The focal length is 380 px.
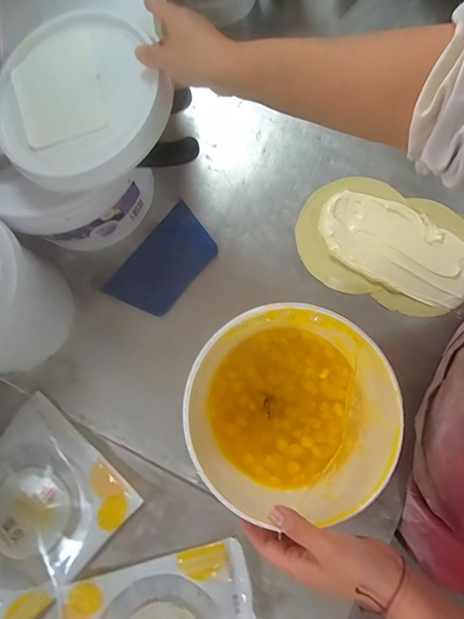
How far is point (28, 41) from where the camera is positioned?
0.430 metres

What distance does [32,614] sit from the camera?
0.503 m

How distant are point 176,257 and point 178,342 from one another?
4.98 inches

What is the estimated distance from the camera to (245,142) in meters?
0.602

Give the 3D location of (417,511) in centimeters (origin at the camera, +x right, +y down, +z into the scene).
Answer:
(22.5, 24.4, 46.9)

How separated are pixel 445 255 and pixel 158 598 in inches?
23.33

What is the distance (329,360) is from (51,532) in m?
0.422

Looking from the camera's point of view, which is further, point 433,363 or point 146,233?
point 146,233

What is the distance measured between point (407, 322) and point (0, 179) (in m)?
0.547

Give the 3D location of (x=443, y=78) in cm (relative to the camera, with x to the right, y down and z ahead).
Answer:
(14.0, -15.4, 24.3)

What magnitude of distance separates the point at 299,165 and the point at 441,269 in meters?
0.262

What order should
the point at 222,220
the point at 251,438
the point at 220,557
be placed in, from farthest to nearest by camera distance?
the point at 222,220
the point at 220,557
the point at 251,438

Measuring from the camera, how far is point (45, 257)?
55.9 cm

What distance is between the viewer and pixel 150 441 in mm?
542

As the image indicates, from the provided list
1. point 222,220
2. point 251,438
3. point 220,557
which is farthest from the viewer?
point 222,220

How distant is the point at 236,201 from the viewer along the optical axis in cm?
58.6

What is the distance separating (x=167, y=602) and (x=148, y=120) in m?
0.567

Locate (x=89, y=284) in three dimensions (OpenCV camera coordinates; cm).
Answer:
(-21.1, -3.8, 57.6)

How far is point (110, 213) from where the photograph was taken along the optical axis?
0.497 m

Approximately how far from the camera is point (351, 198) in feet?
1.846

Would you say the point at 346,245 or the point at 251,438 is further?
the point at 346,245

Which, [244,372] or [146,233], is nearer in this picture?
[244,372]

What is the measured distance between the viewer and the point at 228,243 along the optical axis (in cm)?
57.7
